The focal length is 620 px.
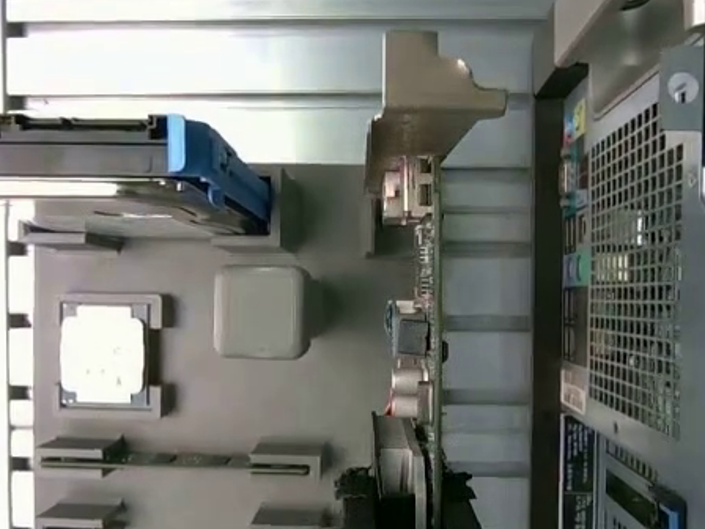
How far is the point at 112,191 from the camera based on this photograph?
19.1 centimetres

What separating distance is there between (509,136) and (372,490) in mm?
242

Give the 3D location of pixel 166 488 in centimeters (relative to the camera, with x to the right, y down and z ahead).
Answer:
(-9.9, 12.0, 32.4)

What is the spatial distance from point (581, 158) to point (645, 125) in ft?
0.228

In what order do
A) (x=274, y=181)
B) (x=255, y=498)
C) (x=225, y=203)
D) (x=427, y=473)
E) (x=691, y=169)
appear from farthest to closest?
(x=255, y=498), (x=274, y=181), (x=225, y=203), (x=691, y=169), (x=427, y=473)

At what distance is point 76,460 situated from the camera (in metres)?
0.303

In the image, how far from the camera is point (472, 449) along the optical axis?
1.064 feet

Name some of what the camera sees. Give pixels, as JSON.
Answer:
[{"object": "gpu", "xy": [411, 321]}]

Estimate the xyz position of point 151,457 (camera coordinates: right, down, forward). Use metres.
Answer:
(-0.105, 0.101, 0.319)

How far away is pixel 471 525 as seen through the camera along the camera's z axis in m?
0.120

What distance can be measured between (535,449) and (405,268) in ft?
0.379

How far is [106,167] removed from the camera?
18.6cm

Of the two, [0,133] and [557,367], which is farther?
[557,367]

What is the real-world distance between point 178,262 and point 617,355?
0.220 meters

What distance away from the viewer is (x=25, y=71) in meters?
0.352

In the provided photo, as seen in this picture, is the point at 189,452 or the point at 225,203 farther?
the point at 189,452

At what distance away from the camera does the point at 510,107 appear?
1.089 ft

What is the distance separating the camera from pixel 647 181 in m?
0.217
